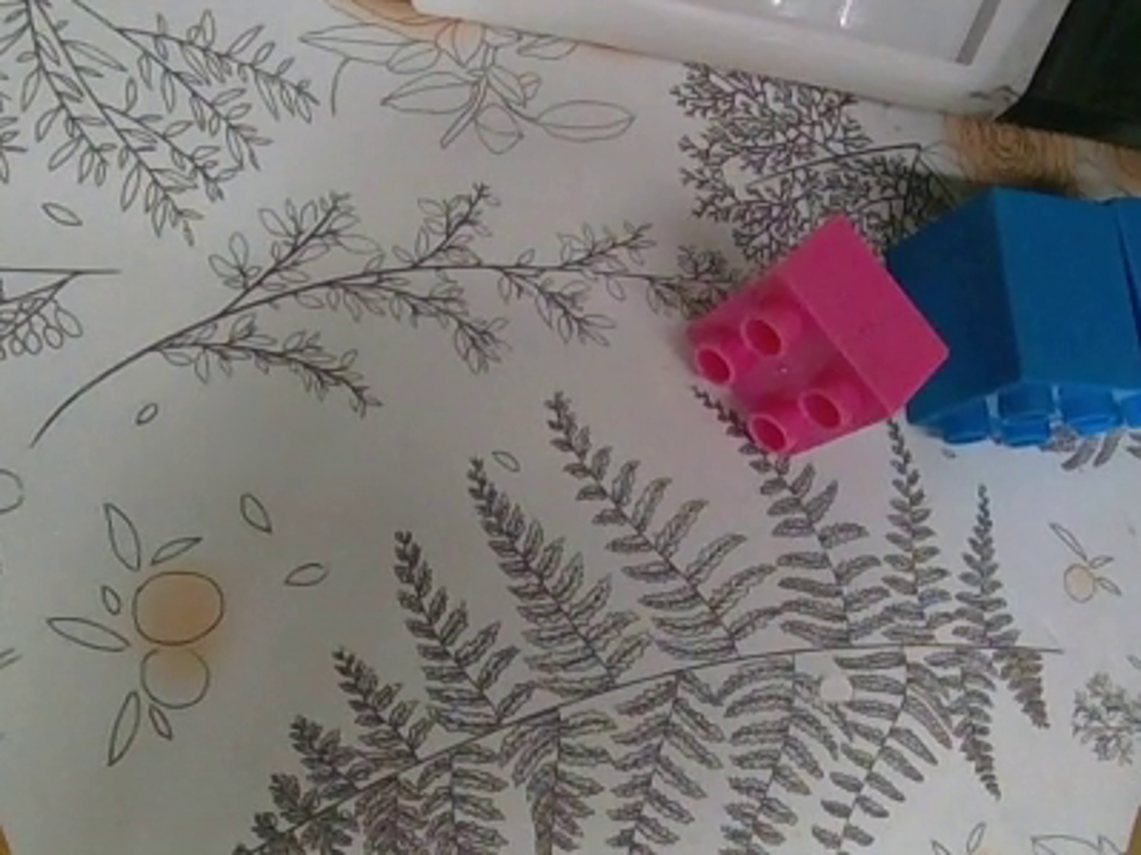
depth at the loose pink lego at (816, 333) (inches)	7.3
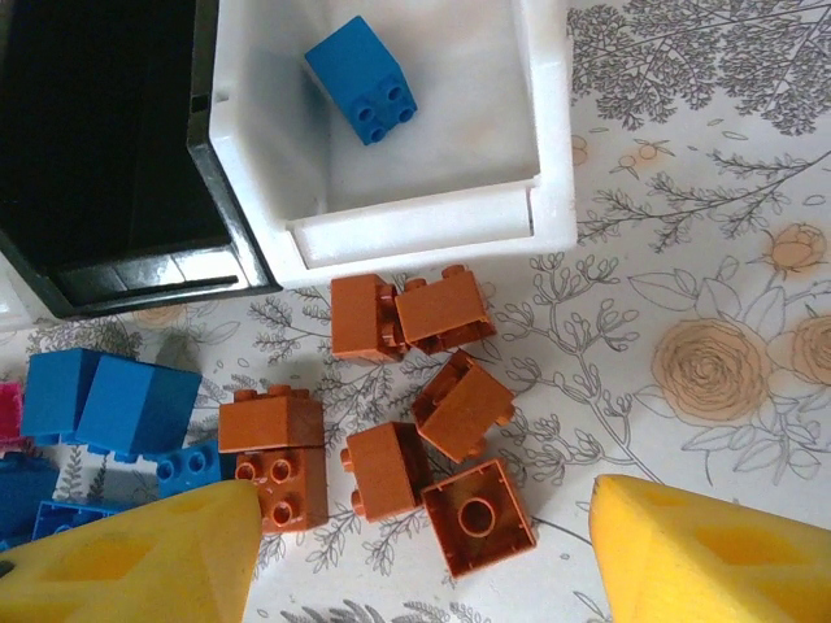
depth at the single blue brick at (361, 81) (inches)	8.6
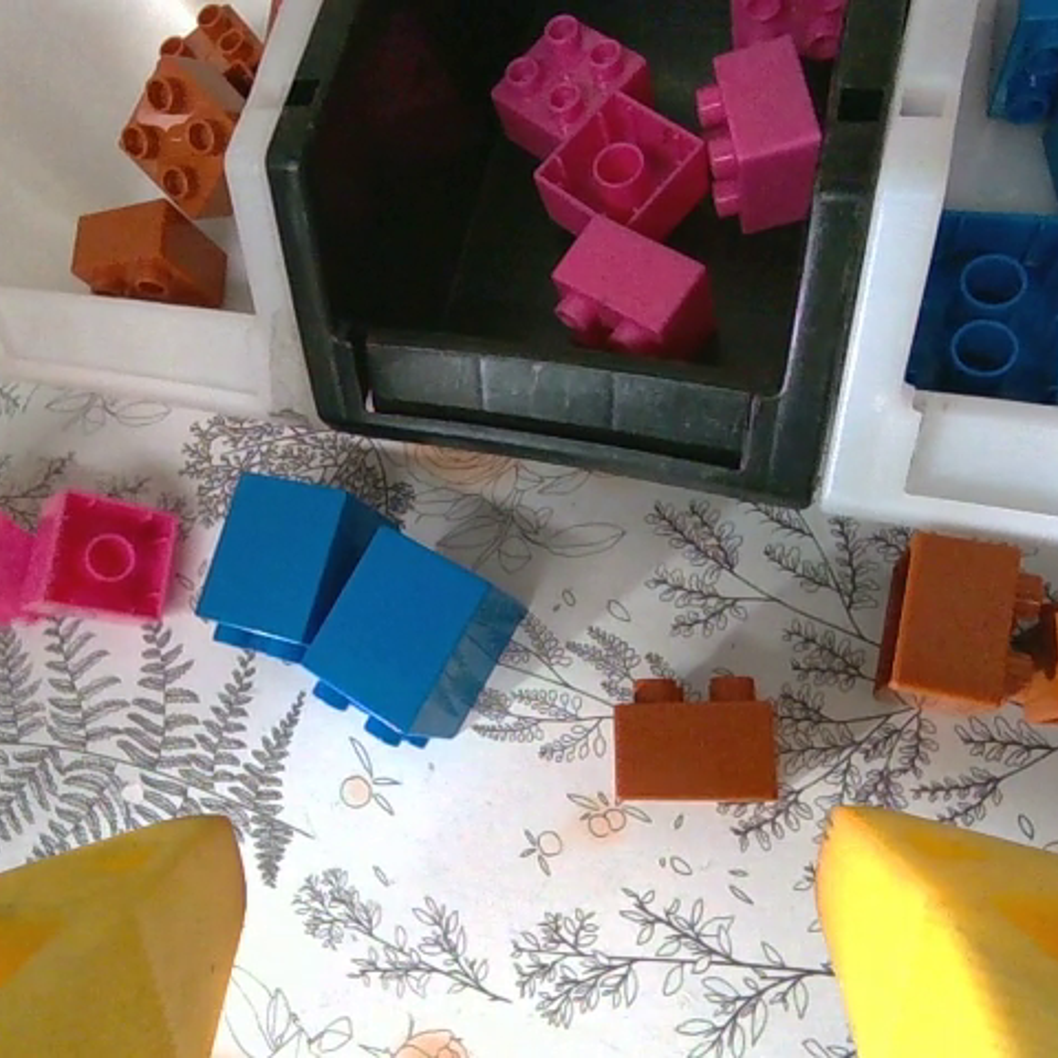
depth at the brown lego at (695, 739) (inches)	6.7
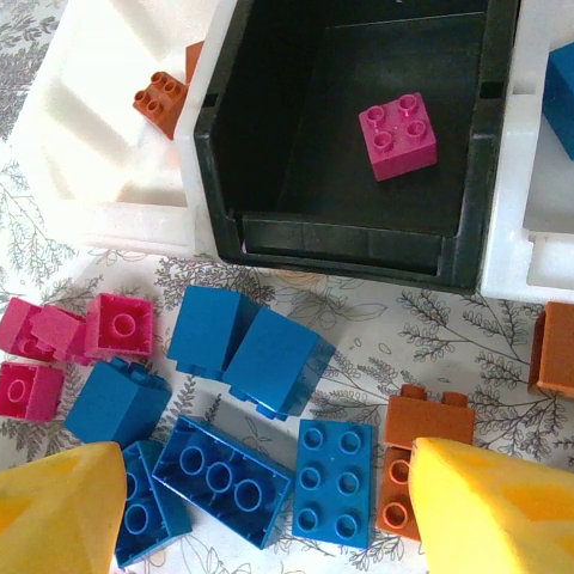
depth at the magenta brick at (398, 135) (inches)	9.0
